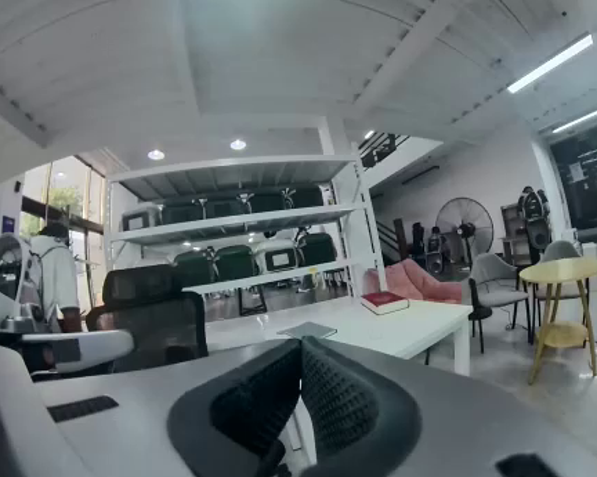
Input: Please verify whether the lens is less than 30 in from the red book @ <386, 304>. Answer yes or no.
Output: No
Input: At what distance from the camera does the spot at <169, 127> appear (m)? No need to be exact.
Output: 1.99
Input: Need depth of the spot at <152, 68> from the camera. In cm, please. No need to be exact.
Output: 129
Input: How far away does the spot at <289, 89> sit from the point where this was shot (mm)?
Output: 2008
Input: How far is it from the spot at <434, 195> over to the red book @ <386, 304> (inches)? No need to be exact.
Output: 183
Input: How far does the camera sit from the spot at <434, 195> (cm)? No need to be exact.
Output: 443
